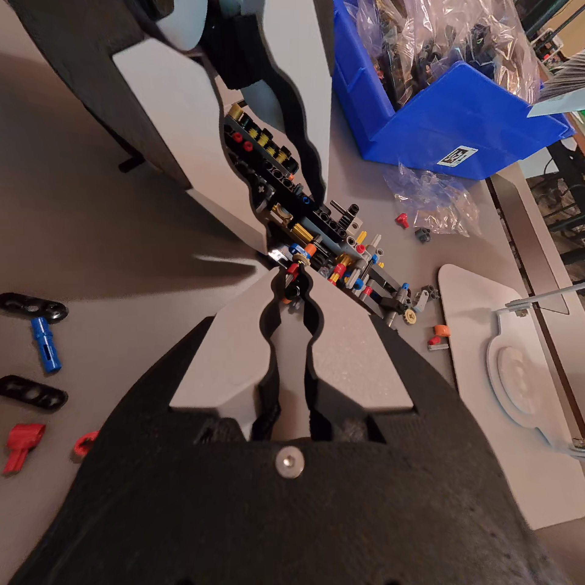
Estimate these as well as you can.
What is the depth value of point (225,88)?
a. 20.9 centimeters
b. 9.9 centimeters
a.
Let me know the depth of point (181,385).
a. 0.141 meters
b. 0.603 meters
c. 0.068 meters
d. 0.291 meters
c.
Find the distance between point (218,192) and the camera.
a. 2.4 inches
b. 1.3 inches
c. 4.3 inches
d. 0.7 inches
c.
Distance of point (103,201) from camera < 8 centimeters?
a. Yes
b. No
b.
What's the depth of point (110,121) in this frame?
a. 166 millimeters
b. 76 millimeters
b.
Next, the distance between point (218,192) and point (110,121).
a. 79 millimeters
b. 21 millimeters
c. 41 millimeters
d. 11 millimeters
c.
